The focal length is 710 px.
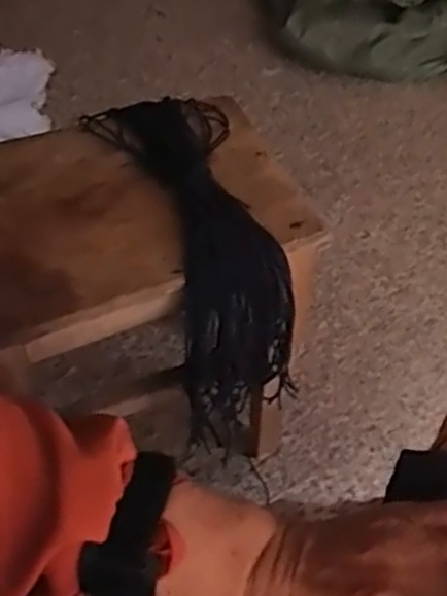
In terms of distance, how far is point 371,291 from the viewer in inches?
42.62

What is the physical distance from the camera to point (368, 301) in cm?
107.1

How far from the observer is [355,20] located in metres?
1.287

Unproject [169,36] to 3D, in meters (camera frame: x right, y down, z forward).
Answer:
(-0.109, -0.525, 1.386)

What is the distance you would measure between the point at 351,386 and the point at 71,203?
52.7 centimetres

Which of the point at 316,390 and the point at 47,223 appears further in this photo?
the point at 316,390

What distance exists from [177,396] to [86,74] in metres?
0.793

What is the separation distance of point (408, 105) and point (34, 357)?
3.272 feet

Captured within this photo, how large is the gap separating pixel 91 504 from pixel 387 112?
1.141 meters

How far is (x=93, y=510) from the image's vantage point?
327mm

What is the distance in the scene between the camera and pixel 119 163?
0.653 meters

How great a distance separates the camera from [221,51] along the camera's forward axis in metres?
1.396

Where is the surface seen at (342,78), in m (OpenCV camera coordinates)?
(0.236, -0.436, 1.364)

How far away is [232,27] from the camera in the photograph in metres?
1.438

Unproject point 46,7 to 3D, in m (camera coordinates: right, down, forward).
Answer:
(-0.353, -0.580, 1.384)

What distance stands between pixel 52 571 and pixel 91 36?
1173 millimetres

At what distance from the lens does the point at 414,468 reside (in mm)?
367

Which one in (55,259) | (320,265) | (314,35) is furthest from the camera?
(314,35)

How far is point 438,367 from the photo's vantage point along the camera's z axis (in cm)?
101.7

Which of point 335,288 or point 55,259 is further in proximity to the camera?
point 335,288

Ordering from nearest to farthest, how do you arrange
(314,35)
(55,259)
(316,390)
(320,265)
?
(55,259) → (316,390) → (320,265) → (314,35)

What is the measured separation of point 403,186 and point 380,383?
15.21 inches

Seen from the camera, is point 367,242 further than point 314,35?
No
